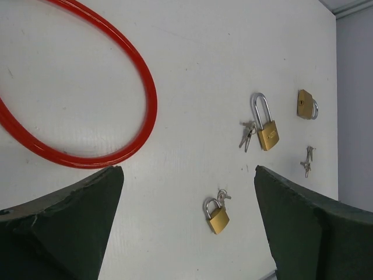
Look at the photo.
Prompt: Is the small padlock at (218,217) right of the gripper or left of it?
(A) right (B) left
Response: A

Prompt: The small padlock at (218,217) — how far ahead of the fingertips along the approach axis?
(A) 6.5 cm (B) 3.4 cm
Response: A

